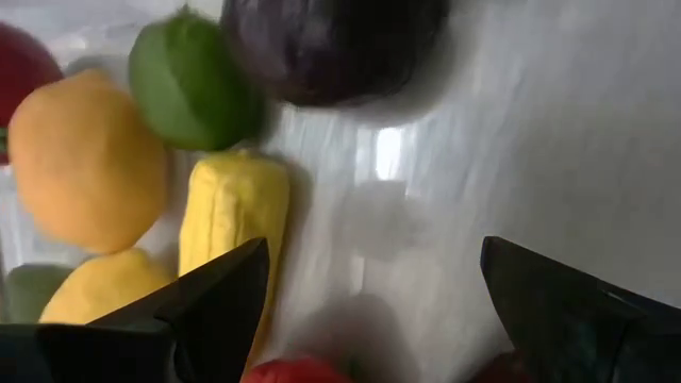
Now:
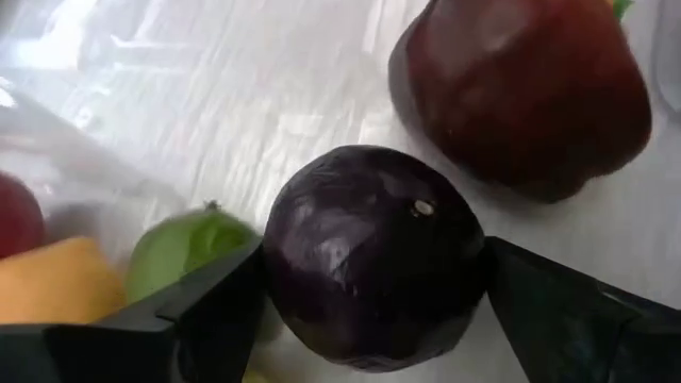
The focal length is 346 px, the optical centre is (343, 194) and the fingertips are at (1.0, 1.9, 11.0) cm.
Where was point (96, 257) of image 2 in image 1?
[103, 81]
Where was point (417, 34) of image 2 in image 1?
out of view
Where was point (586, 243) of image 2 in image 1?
out of view
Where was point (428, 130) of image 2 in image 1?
out of view
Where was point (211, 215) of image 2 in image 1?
[181, 15]
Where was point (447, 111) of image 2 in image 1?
out of view
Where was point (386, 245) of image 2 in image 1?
out of view
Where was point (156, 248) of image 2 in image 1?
[143, 50]
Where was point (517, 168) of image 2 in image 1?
out of view
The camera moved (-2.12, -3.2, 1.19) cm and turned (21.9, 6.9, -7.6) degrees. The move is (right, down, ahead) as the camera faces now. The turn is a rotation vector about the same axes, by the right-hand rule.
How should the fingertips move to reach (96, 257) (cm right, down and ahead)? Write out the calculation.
Same point in image 1: (103, 81)
Lens distortion: small
Without the rotation = (103, 81) rotated by (-21.9, -6.9, 7.6) degrees = (64, 179)
Shift in y = 179 - 257 = -78 px
Pixels from centre = 179 - 194 = -15 px
Depth = (focal length × move down - pixels from centre × move ahead) / shift = (346 × (-3.2) - (-15) × 1.19) / (-78) = (-1107.2 - (-17.85)) / (-78) = -1089.35 / (-78) = 14.0 cm
Right of the camera ≈ -10.2 cm
Down from the camera ≈ 2.6 cm
Offset = (right, down, depth) - fingertips = (-10.2, 2.6, 14.0) - (1.0, 1.9, 11.0) = (-11.2, 0.7, 3.0) cm
Between the fingers? no
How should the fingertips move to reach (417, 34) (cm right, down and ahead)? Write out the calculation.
Same point in image 1: out of view, so can't triangulate
Depth by eye ≈ 10.4 cm
Right of the camera = (x - centre x) × depth / focal length = (417 - 343) × 10.4 / 346 = 2.2 cm
Down from the camera = (y - centre y) × depth / focal length = (34 - 194) × 10.4 / 346 = -4.8 cm
Offset = (right, down, depth) - fingertips = (2.2, -4.8, 10.4) - (1.0, 1.9, 11.0) = (1.2, -6.7, -0.6) cm
Between the fingers? no
